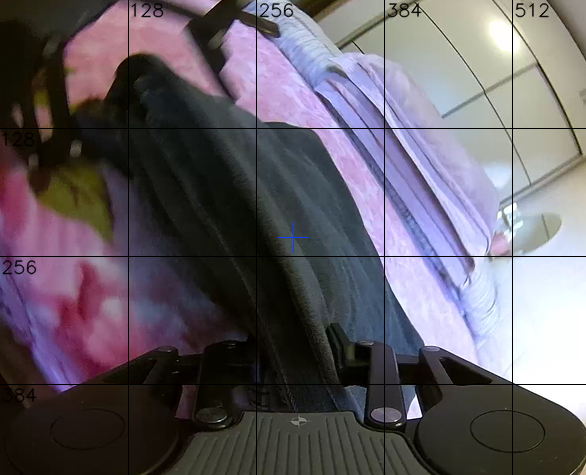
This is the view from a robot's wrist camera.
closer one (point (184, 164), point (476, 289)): point (184, 164)
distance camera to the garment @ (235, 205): 0.107 m
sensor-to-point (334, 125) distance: 0.706 m
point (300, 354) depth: 0.102 m
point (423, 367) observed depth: 0.078 m
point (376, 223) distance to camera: 0.518 m
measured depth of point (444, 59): 1.934 m
